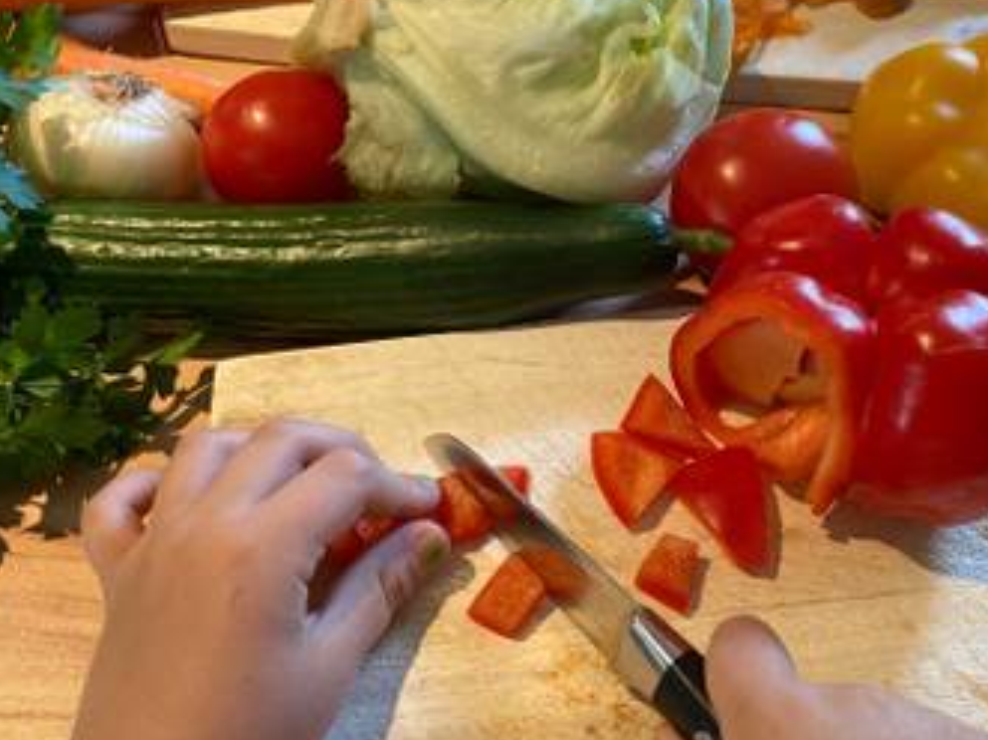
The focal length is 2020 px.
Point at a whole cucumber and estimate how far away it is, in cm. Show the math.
Location: (359, 261)
Opposite edges: (73, 261), (676, 261)
Span in the image = 676 - 73 = 603 px
Physical span ≈ 21.8 cm
Distance from the camera = focal length · physical span / span in the image = 2020 · 21.8 / 603 = 73.0 cm
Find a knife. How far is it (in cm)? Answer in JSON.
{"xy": [598, 607], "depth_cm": 62.0}
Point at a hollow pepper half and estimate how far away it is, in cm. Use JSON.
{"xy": [876, 362], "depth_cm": 63.5}
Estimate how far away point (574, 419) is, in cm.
68.9
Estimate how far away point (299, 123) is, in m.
0.749
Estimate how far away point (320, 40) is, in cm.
74.1
